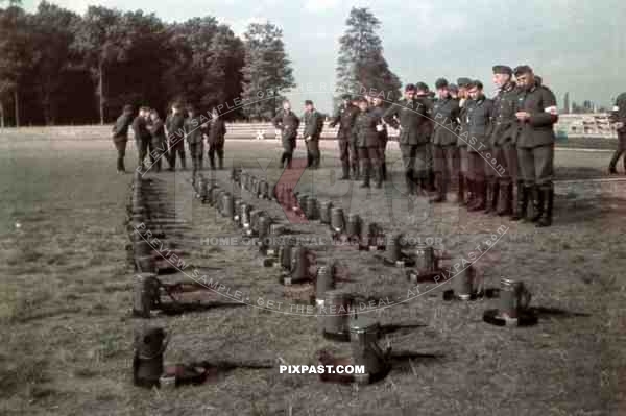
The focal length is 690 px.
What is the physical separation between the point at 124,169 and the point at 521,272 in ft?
53.2

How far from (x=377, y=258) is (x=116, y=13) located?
55.1 feet

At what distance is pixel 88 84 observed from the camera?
31.0m

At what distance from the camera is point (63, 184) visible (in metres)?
18.3

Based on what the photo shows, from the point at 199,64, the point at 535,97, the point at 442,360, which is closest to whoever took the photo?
the point at 442,360

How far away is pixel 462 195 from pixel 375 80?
2778 mm

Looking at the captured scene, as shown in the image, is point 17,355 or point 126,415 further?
point 17,355

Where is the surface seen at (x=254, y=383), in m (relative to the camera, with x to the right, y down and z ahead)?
(-0.41, 1.23, 4.80)

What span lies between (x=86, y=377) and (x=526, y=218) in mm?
7952

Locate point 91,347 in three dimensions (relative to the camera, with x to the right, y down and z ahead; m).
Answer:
(-1.78, 1.13, 5.52)

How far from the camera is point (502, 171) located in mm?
11734

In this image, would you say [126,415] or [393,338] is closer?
[126,415]

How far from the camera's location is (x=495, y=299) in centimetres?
672

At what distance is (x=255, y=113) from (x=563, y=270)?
1857 centimetres

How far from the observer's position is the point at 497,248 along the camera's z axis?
9.15 meters

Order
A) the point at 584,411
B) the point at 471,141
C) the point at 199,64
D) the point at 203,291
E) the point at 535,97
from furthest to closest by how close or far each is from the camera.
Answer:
the point at 199,64, the point at 471,141, the point at 535,97, the point at 203,291, the point at 584,411

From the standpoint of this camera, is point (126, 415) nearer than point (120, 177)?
Yes

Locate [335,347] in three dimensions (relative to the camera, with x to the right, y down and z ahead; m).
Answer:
(0.18, 1.12, 5.48)

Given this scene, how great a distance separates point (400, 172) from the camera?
19.8 meters

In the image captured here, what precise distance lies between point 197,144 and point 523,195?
465 inches

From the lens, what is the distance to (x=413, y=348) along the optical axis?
5.45m

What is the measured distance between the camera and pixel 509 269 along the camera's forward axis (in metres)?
8.02

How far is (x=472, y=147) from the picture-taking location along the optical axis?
480 inches
